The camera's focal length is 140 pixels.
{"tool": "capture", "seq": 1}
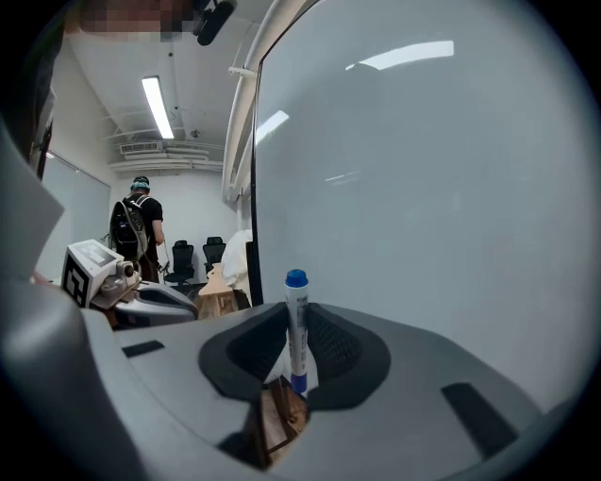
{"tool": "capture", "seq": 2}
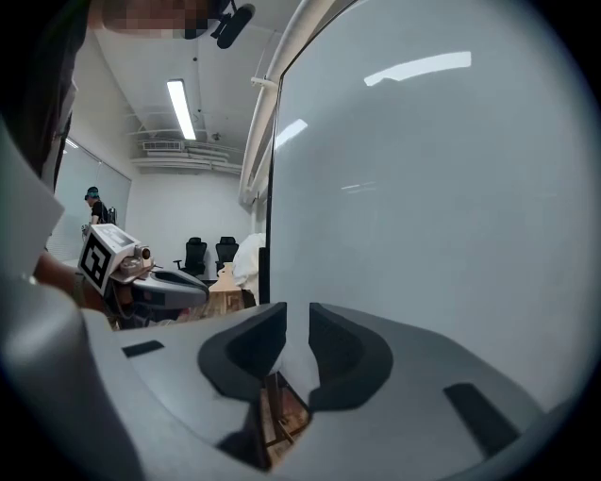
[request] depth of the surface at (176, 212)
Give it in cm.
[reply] 251.2 centimetres.
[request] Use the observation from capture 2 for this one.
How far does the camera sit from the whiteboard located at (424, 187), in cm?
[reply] 8.2 centimetres.
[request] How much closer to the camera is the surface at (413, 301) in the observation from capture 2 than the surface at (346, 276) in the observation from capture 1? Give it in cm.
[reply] 3.7 centimetres.
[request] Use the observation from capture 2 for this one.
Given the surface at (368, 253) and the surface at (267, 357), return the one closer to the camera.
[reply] The surface at (267, 357).
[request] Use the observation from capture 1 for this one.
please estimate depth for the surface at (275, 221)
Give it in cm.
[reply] 21.7 centimetres.
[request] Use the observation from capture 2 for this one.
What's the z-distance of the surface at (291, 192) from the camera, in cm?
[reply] 24.0 centimetres.
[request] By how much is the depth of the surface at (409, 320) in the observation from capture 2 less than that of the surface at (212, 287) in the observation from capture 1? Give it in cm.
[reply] 103.5 centimetres.
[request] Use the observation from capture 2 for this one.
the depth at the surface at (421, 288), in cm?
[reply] 8.5 centimetres.
